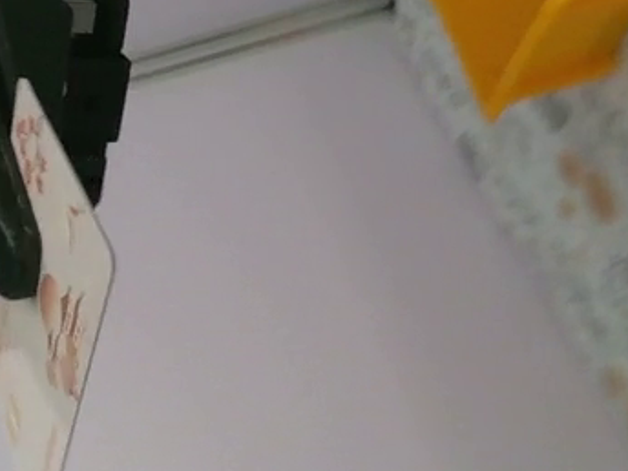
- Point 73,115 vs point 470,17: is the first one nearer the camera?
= Yep
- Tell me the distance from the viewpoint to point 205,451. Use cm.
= 67.8
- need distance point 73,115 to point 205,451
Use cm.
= 50.5
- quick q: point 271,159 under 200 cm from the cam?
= Yep
